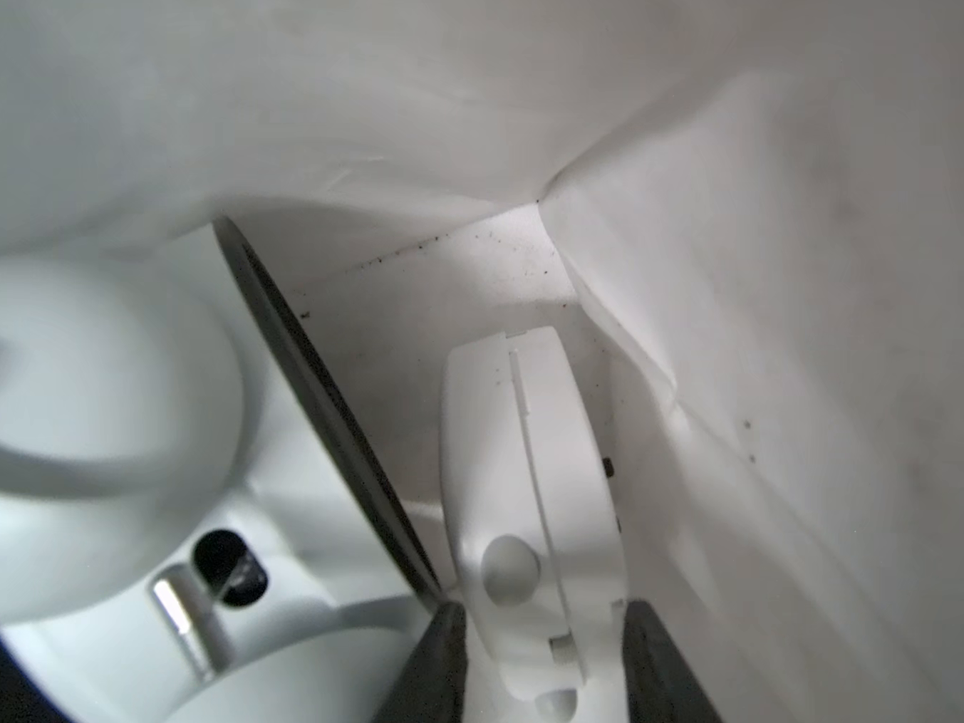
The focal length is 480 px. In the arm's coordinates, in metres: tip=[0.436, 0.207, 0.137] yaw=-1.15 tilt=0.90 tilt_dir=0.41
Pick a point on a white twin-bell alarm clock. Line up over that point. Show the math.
White twin-bell alarm clock: at (45, 420)
Where the gripper would land: (532, 623)
Error right in the image ≈ -0.070 m
Error up in the image ≈ 0.026 m
Image right, in the arm's axes = (cos(yaw), sin(yaw)) = (cos(-1.15), sin(-1.15)) = (0.408, -0.913)
Image up, in the arm's axes = (-sin(yaw), cos(yaw)) = (0.913, 0.408)
Move = error right × image right + error up × image up = -0.070 × (0.408, -0.913) + 0.026 × (0.913, 0.408) = (-0.005, 0.075) m
New position = tip + move = (0.436, 0.207) + (-0.005, 0.075) = (0.431, 0.282) m
Distance to move = √((-0.005)² + 0.075²) = 0.075 m
Lined up before the move (within 0.02 m)? 0.075 ≥ 0.02, so no
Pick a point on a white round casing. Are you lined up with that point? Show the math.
White round casing: at (521, 488)
Where the gripper would land: (532, 623)
Error right in the image ≈ -0.003 m
Error up in the image ≈ 0.028 m
Image right, in the arm's axes = (cos(yaw), sin(yaw)) = (cos(-1.15), sin(-1.15)) = (0.408, -0.913)
Image up, in the arm's axes = (-sin(yaw), cos(yaw)) = (0.913, 0.408)
Move = error right × image right + error up × image up = -0.003 × (0.408, -0.913) + 0.028 × (0.913, 0.408) = (0.024, 0.014) m
New position = tip + move = (0.436, 0.207) + (0.024, 0.014) = (0.460, 0.221) m
Distance to move = √(0.024² + 0.014²) = 0.028 m
Lined up (within 0.02 m)? 0.028 ≥ 0.02, so no
